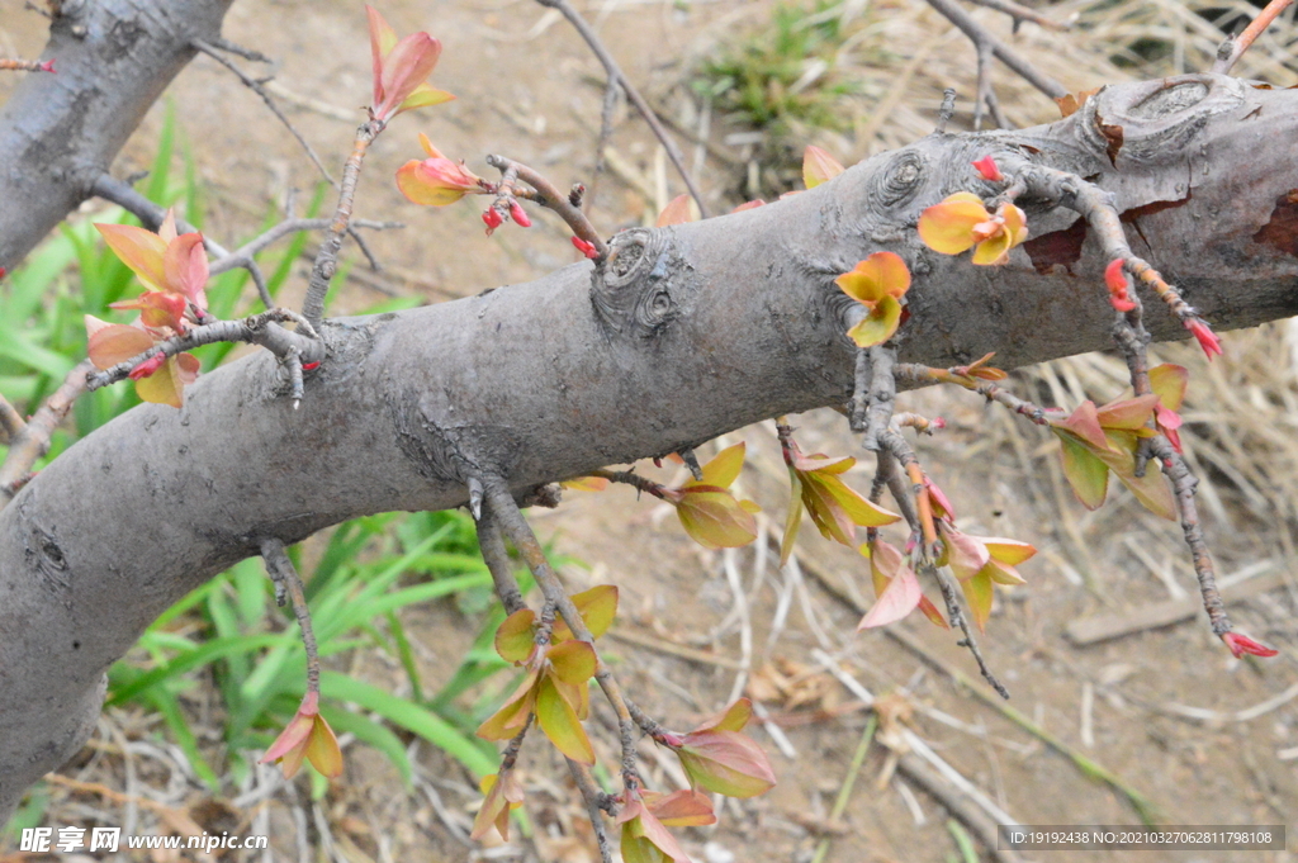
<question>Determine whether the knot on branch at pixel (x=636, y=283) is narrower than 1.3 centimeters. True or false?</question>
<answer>false</answer>
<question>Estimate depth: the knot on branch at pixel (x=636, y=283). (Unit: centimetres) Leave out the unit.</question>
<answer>33.6</answer>
